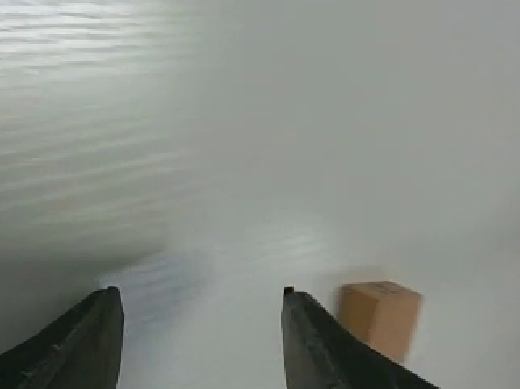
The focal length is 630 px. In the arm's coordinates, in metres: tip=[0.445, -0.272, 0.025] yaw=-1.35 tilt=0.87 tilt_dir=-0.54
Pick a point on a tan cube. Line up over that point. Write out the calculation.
Tan cube: at (378, 313)
Going straight down, the gripper lands at: (165, 289)
Offset right in the picture: about 0.070 m
Offset up in the picture: about -0.022 m
Picture right, in the arm's axes = (cos(yaw), sin(yaw)) = (cos(-1.35), sin(-1.35)) = (0.219, -0.976)
Picture up, in the arm's axes = (-sin(yaw), cos(yaw)) = (0.976, 0.219)
Move = offset right * picture right + offset up * picture up = 0.070 * (0.219, -0.976) + (-0.022) * (0.976, 0.219) = (-0.006, -0.073) m
New position = tip + move = (0.445, -0.272) + (-0.006, -0.073) = (0.439, -0.345) m
Length of the move = sqrt((-0.006)^2 + (-0.073)^2) = 0.073 m
Lined up before moving (within 0.02 m)? 0.073 >= 0.02, so no
